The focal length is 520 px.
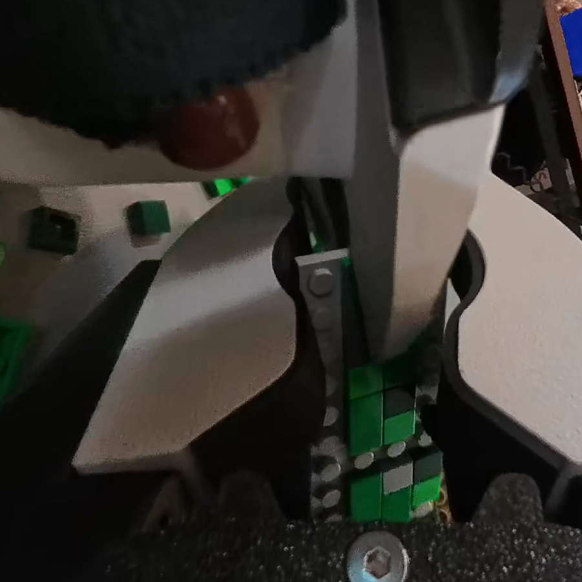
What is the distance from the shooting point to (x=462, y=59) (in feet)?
0.163

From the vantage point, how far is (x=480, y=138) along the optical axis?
0.191ft

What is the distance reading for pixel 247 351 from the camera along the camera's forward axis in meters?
0.080

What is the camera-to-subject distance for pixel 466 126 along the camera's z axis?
5.6 cm

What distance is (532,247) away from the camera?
0.294ft

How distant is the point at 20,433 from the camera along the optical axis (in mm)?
75

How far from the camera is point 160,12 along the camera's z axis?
0.039 metres
